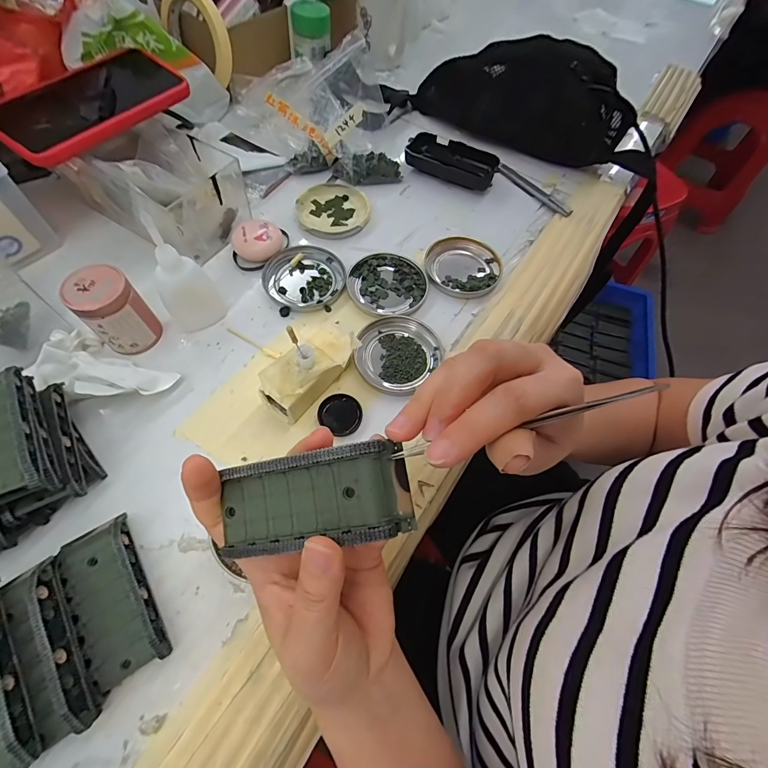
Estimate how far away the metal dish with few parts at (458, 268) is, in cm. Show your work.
Opposite edges: (424, 267), (502, 268)
Real size ≈ 8.2 cm
Size in the image = √((502 - 424)² + (268 - 267)²) = 78 px
Focal length ≈ 380 px
Depth = focal length · real size / size in the image = 380 · 8.2 / 78 = 39.9 cm
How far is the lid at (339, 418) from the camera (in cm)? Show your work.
Opposite edges: (317, 415), (362, 415)
Real size ≈ 3.8 cm
Size in the image = 362 - 317 = 45 px
Depth = focal length · real size / size in the image = 380 · 3.8 / 45 = 32.1 cm
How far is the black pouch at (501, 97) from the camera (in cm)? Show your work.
Opposite edges: (381, 84), (653, 175)
Real size ≈ 37.0 cm
Size in the image = √((653 - 381)² + (175 - 84)²) = 287 px
Depth = focal length · real size / size in the image = 380 · 37.0 / 287 = 49.0 cm
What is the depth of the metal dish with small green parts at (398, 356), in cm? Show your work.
Opposite edges: (353, 355), (443, 355)
Real size ≈ 8.2 cm
Size in the image = 443 - 353 = 90 px
Depth = focal length · real size / size in the image = 380 · 8.2 / 90 = 34.6 cm
